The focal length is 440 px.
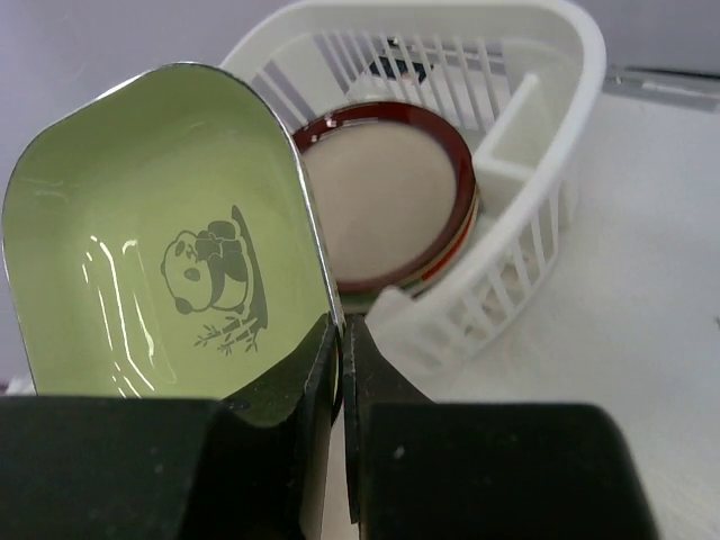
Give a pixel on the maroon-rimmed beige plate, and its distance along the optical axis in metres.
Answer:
(388,191), 0.382 metres

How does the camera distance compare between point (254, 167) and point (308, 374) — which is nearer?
point (308, 374)

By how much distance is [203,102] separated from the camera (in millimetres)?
170

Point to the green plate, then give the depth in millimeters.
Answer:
(156, 258), 193 millimeters

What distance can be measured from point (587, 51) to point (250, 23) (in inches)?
17.22

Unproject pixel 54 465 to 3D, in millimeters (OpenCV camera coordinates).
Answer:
(-22, 14, 31)

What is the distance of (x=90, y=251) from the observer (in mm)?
197

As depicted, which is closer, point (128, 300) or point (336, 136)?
point (128, 300)

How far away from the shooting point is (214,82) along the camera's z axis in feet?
0.523

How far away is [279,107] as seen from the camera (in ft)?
1.800

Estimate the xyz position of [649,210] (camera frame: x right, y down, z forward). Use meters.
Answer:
(0.236, -0.054, 0.355)

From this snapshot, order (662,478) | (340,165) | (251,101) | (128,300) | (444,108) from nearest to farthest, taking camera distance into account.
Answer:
(251,101)
(128,300)
(662,478)
(340,165)
(444,108)

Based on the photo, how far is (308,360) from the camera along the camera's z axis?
0.329ft

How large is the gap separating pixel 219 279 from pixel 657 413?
0.298m

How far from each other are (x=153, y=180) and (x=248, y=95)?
0.064 metres

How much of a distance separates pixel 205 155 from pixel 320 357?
120mm

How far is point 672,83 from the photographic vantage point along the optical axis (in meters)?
0.391

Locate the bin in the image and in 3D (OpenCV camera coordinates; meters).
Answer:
[539, 168], at (0.099, -0.060, 0.241)

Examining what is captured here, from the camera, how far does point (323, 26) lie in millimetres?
489

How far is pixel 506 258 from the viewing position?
0.273 metres
